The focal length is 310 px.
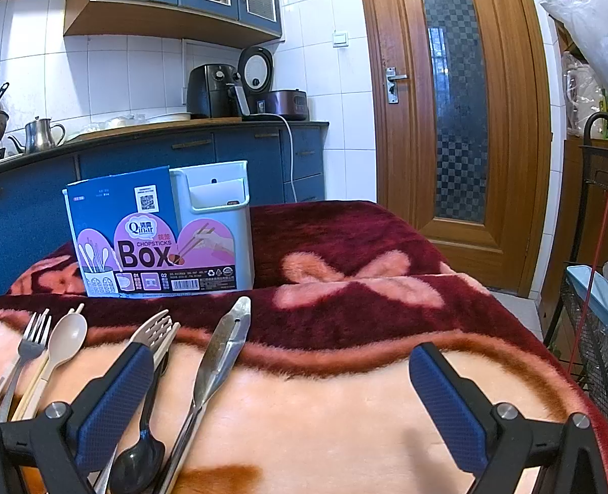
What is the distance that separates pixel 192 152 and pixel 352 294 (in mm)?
803

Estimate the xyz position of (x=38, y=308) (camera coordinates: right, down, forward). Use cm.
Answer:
(-27.7, 6.3, 23.2)

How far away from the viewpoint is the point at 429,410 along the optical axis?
0.089m

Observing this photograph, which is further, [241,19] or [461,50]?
[241,19]

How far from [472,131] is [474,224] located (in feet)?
1.425

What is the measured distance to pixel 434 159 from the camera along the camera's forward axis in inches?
52.29

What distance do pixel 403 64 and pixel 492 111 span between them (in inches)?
18.32

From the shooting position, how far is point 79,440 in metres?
0.049

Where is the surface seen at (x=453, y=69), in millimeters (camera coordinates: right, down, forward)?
(695, -807, 1129)

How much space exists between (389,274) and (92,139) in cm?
69.5

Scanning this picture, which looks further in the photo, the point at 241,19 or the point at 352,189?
the point at 352,189

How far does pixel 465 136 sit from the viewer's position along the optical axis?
122.1cm

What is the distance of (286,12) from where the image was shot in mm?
1396

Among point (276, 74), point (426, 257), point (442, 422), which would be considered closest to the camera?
point (442, 422)

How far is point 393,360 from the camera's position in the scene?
0.582 feet

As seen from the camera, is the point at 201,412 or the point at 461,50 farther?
the point at 461,50

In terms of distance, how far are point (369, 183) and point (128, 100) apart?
1228mm

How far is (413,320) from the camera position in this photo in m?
0.215

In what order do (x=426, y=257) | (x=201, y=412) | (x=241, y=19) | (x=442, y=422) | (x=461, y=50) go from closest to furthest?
(x=442, y=422) < (x=201, y=412) < (x=426, y=257) < (x=461, y=50) < (x=241, y=19)

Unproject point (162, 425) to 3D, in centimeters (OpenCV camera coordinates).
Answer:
(-7.3, 9.4, 13.1)

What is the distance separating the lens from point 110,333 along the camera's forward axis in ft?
0.671

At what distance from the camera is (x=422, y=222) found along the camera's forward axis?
145.3 centimetres

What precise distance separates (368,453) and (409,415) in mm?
31
